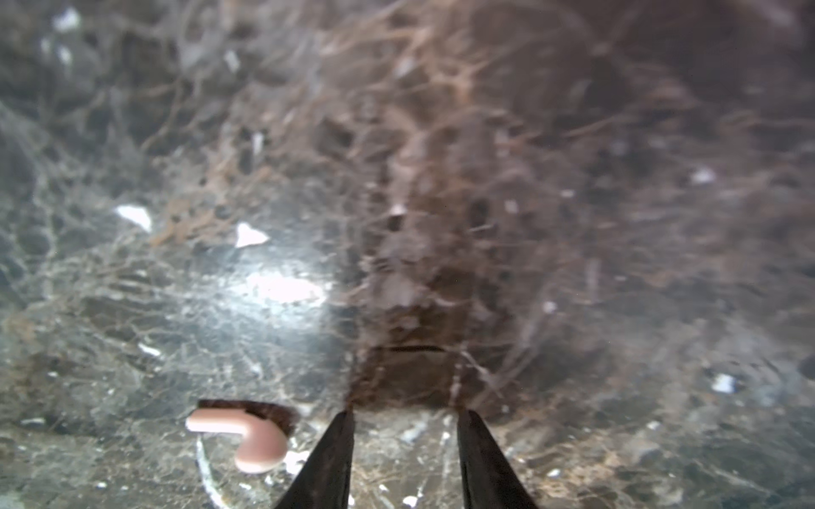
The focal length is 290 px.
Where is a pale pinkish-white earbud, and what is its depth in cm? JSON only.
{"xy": [261, 449], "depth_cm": 9.2}
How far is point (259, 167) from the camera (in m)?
0.067
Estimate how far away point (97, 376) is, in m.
0.091
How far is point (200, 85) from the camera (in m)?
0.061
